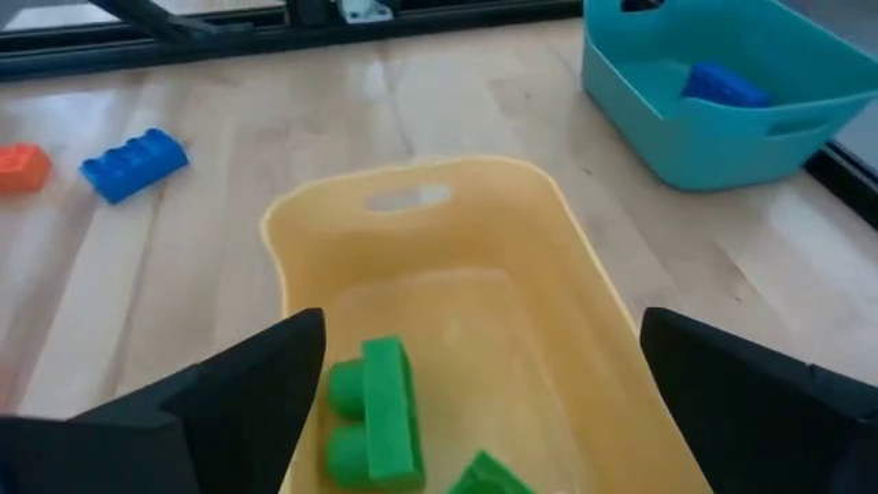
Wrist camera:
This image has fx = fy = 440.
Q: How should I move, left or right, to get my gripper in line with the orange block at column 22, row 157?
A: left
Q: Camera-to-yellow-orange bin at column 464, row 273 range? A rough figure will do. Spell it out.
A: twenty-six centimetres
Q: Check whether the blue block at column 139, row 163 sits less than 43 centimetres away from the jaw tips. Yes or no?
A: yes
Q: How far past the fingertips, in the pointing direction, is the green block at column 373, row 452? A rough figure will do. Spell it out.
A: four centimetres
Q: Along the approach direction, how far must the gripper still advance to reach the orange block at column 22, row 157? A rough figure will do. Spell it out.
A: twenty-two centimetres
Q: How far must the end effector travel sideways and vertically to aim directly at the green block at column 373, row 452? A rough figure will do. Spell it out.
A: four centimetres to the left, eight centimetres down
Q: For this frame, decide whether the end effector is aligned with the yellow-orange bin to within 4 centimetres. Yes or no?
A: no
